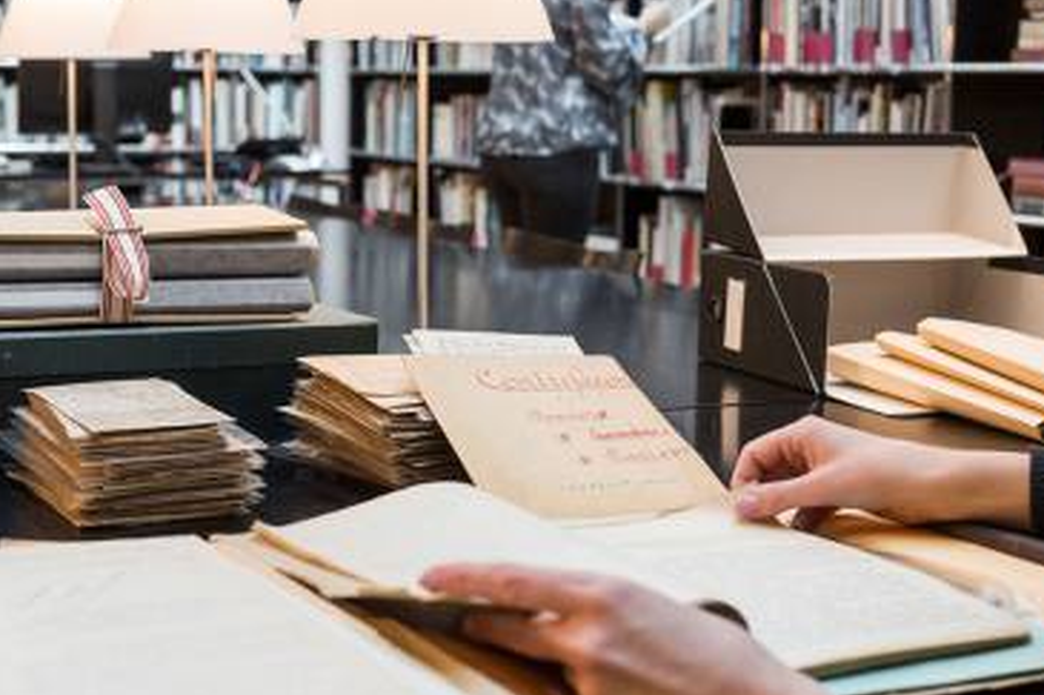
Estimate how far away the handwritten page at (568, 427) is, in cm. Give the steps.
Edges: (411, 358), (727, 497)
Physical size ≈ 23.7 cm
Size in the image = sqrt((727 - 411)^2 + (497 - 358)^2) = 345 px
Focal length ≈ 1750 px
Distance = focal length * physical size / size in the image = 1750 * 23.7 / 345 = 120.2 cm
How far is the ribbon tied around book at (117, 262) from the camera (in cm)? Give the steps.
Edges: (108, 185), (130, 317)
Physical size ≈ 10.5 cm
Size in the image = sqrt((130 - 108)^2 + (317 - 185)^2) = 134 px
Distance = focal length * physical size / size in the image = 1750 * 10.5 / 134 = 137.1 cm
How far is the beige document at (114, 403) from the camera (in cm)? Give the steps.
Edges: (24, 392), (230, 420)
Physical size ≈ 14.4 cm
Size in the image = sqrt((230 - 24)^2 + (420 - 392)^2) = 208 px
Distance = focal length * physical size / size in the image = 1750 * 14.4 / 208 = 121.2 cm
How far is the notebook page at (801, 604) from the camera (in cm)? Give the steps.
Edges: (577, 526), (966, 653)
Physical size ≈ 21.9 cm
Size in the image = sqrt((966 - 577)^2 + (653 - 526)^2) = 409 px
Distance = focal length * physical size / size in the image = 1750 * 21.9 / 409 = 93.7 cm
